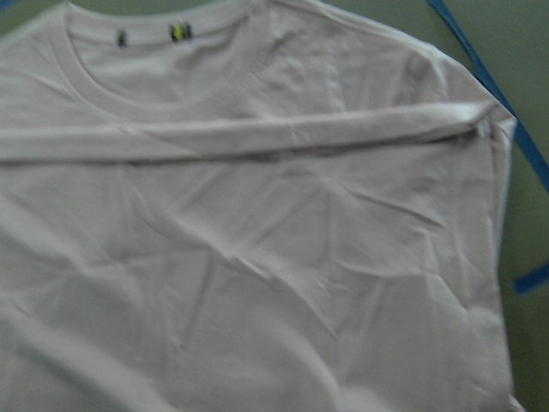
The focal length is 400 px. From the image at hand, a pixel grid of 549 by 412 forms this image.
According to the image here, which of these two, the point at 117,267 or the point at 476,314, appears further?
the point at 117,267

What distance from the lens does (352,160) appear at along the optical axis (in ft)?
0.975

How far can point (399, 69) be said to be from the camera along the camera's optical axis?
0.299 m

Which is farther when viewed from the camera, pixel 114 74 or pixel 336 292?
pixel 114 74

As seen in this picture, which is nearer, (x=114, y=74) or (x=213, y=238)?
(x=213, y=238)

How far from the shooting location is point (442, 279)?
0.280 m

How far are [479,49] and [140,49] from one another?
265 mm

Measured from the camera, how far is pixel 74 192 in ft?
1.052

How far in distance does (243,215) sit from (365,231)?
9.2cm

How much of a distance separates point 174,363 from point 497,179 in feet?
0.885

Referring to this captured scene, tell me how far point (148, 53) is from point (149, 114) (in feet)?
0.170

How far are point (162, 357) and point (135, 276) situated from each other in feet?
0.209

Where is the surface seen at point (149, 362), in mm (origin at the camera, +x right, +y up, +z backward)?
(-94, -118, -297)

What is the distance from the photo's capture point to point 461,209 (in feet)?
0.930

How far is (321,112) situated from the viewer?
0.304 meters

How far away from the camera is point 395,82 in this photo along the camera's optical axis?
0.298m

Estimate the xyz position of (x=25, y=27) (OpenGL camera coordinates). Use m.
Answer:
(-0.217, 0.153, -0.342)

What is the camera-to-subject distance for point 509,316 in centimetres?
27.1

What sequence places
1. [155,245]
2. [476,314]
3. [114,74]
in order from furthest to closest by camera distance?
1. [114,74]
2. [155,245]
3. [476,314]

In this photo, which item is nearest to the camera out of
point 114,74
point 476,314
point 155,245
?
point 476,314

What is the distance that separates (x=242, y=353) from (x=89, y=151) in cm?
20.0

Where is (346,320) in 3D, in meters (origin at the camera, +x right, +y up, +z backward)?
(0.051, -0.083, -0.284)

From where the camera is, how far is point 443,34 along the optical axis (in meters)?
0.298
